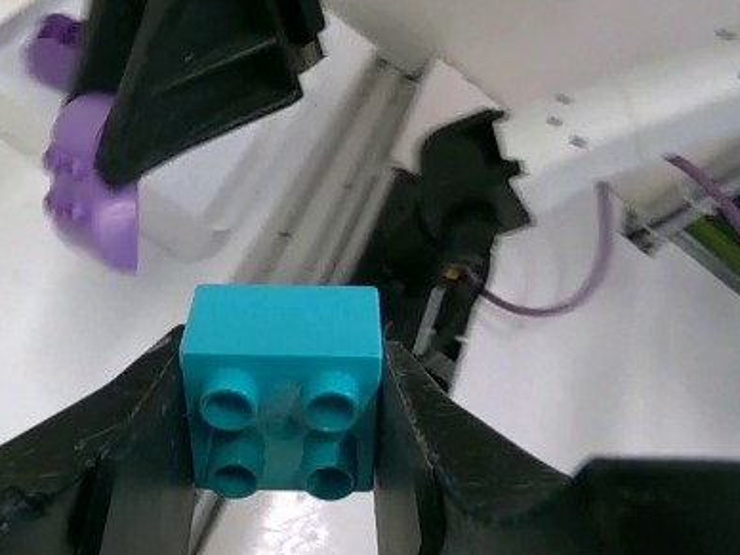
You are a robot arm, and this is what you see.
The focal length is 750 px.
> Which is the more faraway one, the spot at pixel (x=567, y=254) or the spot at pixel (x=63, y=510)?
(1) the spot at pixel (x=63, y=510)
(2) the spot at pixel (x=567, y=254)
(2)
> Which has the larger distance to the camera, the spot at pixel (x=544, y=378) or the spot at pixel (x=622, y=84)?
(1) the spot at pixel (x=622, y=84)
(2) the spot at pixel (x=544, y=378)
(2)
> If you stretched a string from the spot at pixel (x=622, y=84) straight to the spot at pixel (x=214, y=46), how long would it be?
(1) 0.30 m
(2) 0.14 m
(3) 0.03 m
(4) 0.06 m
(1)
